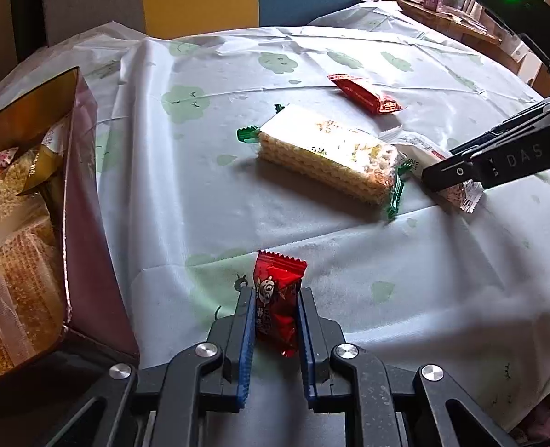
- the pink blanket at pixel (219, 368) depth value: No pink blanket in view
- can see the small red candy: Yes
